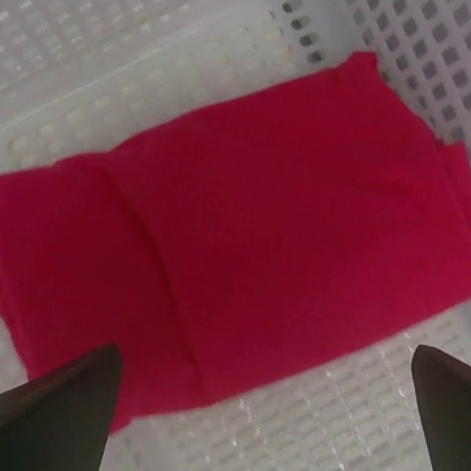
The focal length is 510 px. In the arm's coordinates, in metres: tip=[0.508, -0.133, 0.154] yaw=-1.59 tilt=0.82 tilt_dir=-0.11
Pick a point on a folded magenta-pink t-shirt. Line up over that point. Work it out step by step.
Folded magenta-pink t-shirt: pixel (239, 270)
Where the gripper would land: (248, 333)
Gap right in the picture: about -0.005 m
Gap up in the picture: about 0.027 m
Picture right, in the arm's axes = (cos(yaw), sin(yaw)) = (cos(-1.59), sin(-1.59)) = (-0.019, -1.000)
Picture up, in the arm's axes = (-sin(yaw), cos(yaw)) = (1.000, -0.019)
Move = gap right * picture right + gap up * picture up = -0.005 * (-0.019, -1.000) + 0.027 * (1.000, -0.019) = (0.027, 0.004) m
New position = tip + move = (0.508, -0.133) + (0.027, 0.004) = (0.535, -0.129) m
Length of the move = sqrt(0.027^2 + 0.004^2) = 0.027 m
Lined up before the move (within 0.02 m)? 0.027 >= 0.02, so no
